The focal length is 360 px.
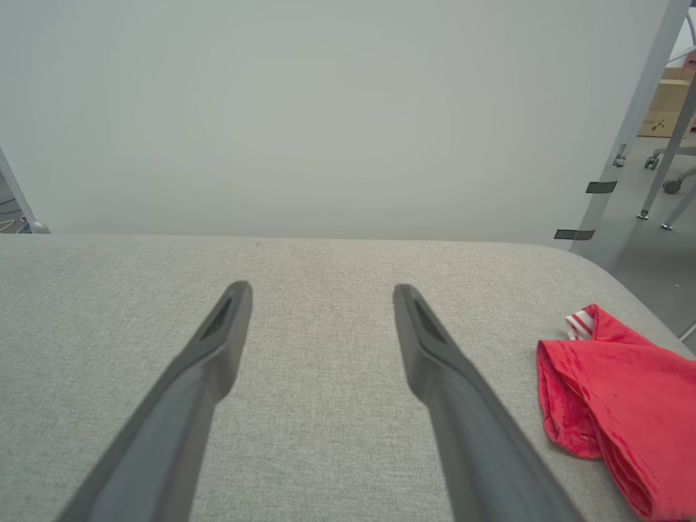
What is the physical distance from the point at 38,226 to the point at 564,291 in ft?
3.498

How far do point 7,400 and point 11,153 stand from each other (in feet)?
2.348

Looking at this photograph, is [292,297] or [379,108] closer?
[292,297]

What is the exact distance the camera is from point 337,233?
723mm

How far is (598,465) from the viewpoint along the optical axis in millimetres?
253

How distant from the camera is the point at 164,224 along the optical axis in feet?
2.454

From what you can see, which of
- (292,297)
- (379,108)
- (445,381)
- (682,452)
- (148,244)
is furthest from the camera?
(379,108)

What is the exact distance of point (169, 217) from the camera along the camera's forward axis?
29.05 inches

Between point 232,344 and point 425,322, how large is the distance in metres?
0.048

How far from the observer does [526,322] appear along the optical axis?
1.216ft

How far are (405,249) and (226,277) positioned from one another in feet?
0.782

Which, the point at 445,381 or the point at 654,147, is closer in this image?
the point at 445,381

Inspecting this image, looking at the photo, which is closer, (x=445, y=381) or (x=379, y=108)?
(x=445, y=381)

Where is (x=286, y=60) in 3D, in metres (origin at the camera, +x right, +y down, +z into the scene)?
(-0.096, -0.315, 0.547)

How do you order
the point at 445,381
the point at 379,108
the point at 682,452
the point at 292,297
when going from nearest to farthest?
1. the point at 445,381
2. the point at 682,452
3. the point at 292,297
4. the point at 379,108

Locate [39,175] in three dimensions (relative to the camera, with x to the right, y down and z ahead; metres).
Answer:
(-0.681, -0.189, 0.704)

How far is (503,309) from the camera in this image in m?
0.384

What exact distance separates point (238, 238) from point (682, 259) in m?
1.684

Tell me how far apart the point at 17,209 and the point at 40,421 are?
70.48 inches

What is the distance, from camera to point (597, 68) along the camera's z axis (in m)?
0.533

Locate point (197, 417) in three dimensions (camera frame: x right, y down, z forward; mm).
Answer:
(-29, 31, 67)

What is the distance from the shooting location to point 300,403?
0.889 feet

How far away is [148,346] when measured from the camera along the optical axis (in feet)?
1.005
